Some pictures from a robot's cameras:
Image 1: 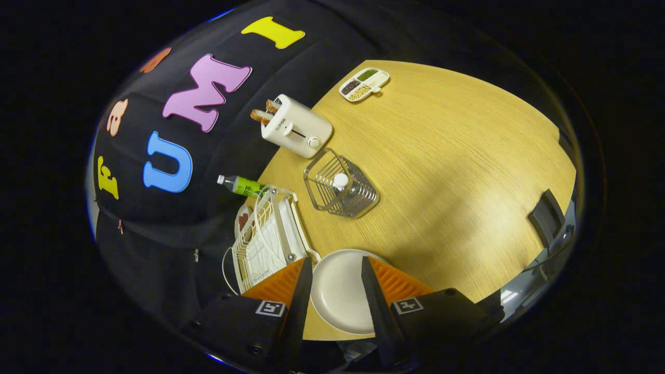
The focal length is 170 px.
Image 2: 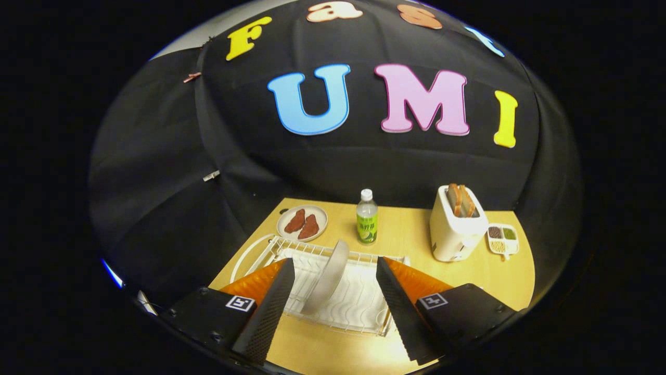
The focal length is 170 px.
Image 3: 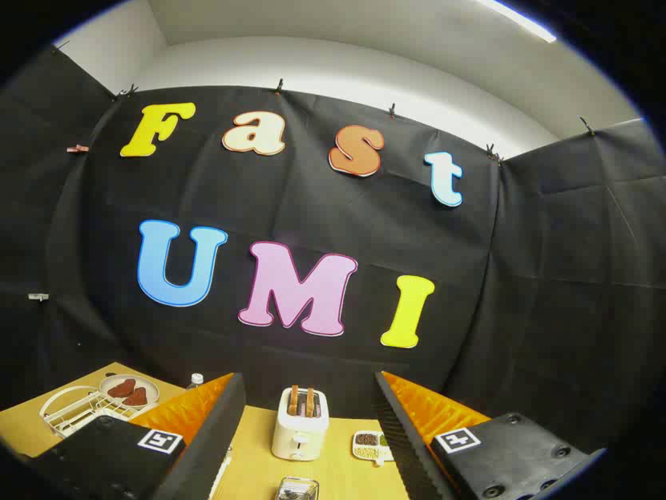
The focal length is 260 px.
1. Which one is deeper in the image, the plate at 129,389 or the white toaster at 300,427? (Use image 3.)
plate
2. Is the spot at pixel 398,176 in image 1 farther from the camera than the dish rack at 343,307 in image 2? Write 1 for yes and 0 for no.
0
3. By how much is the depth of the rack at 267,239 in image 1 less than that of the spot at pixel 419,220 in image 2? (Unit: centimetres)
9.7
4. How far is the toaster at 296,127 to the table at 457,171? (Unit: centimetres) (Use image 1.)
34.4
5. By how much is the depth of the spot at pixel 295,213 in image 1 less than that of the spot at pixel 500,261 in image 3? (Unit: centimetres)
59.4
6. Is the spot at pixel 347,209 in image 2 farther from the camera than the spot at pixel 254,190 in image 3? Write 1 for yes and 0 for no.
0
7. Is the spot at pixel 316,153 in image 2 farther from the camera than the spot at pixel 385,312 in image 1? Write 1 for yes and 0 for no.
1
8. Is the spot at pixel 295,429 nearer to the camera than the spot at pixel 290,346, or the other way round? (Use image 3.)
spot at pixel 295,429
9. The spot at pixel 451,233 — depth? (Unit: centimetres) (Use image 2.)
34.4
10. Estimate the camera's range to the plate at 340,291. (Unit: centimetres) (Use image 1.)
25.5
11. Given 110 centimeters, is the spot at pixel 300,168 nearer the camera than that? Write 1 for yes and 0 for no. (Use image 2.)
1
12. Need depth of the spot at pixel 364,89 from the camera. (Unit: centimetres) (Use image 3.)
104.1
